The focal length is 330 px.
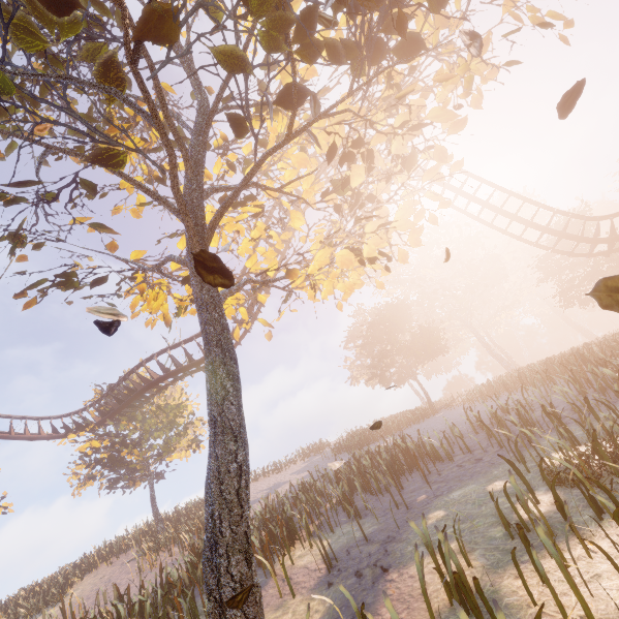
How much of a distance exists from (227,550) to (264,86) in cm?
1111

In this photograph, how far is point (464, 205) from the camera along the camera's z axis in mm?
66898

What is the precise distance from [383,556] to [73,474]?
23247 millimetres

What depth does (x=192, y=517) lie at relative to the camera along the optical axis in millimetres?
23328

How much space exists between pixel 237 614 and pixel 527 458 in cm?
801

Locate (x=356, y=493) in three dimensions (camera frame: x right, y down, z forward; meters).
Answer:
(1.81, 7.19, 13.00)

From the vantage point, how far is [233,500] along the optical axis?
11.1 ft

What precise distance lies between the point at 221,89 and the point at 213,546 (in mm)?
5891

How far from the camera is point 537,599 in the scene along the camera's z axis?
12.8 feet

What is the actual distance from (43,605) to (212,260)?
2718 centimetres

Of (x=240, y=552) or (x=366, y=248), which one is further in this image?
(x=366, y=248)

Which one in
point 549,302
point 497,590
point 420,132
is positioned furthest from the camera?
point 549,302

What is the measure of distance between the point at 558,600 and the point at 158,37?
21.6ft

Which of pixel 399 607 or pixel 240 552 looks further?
pixel 399 607

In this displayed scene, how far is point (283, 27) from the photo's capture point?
10.7 ft

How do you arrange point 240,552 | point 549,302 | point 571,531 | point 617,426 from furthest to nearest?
1. point 549,302
2. point 617,426
3. point 571,531
4. point 240,552

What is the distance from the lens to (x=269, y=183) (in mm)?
9882

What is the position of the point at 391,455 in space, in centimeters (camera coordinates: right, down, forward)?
(305, 545, 1243)

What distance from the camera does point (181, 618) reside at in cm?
716

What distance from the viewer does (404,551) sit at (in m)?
6.58

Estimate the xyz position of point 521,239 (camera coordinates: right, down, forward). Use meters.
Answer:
(12.96, -4.33, 20.27)

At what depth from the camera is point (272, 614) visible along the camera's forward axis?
6.58 meters
